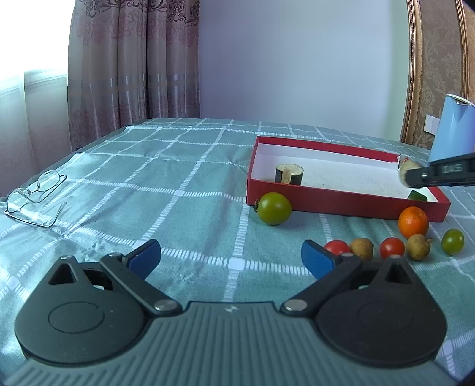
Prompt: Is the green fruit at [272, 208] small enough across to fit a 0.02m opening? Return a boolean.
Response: False

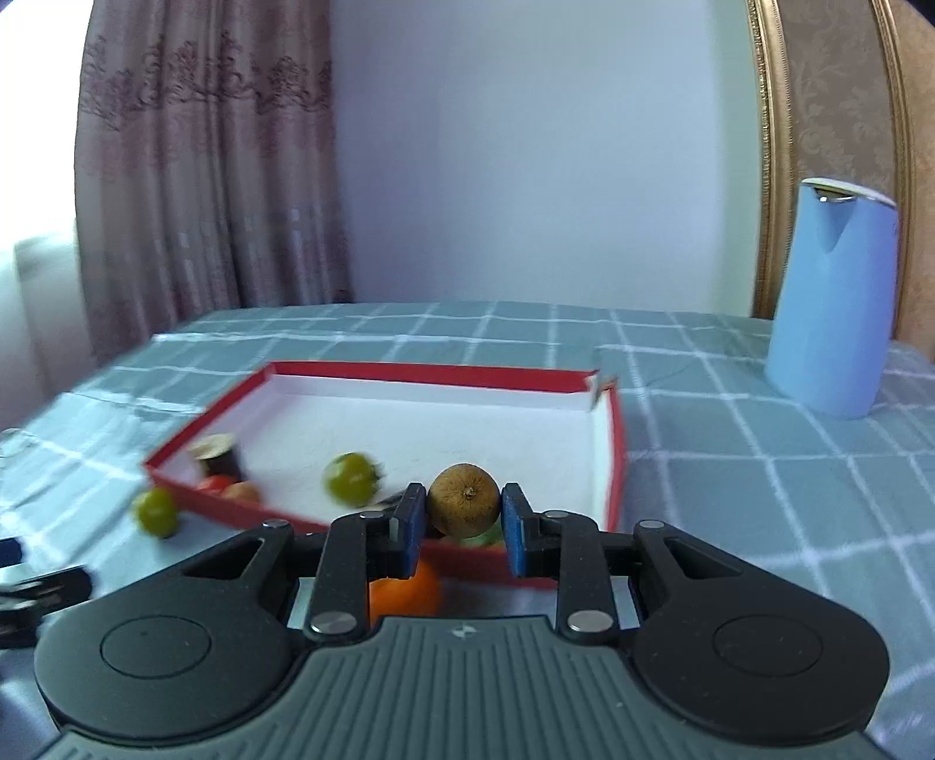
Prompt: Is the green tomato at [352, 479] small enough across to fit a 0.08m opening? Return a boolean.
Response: True

